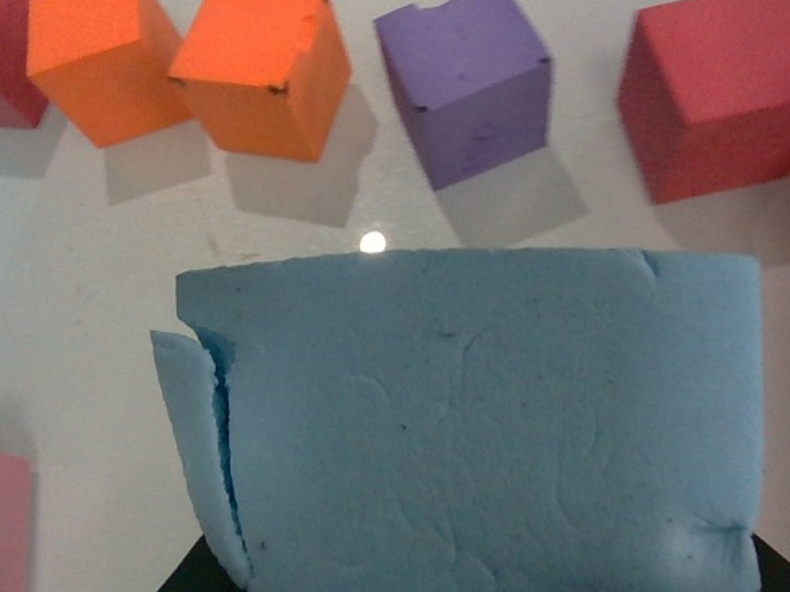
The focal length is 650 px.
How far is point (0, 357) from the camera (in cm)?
33.5
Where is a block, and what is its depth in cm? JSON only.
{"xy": [499, 455], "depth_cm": 6.7}
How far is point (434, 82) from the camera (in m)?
0.27
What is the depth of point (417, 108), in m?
0.27
